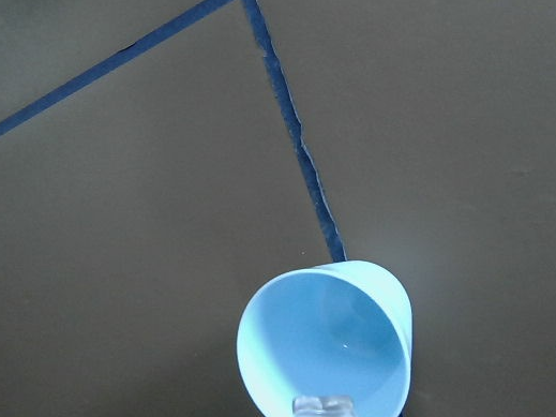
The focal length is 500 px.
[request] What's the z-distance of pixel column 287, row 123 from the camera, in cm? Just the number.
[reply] 29.7
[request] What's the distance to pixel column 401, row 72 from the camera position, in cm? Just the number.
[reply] 26.9
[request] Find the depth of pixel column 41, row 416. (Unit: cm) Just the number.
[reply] 39.5
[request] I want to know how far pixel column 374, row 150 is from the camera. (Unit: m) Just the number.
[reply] 0.278
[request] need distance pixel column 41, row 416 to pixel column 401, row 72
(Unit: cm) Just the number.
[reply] 37.0
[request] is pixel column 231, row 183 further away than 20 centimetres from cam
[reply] Yes
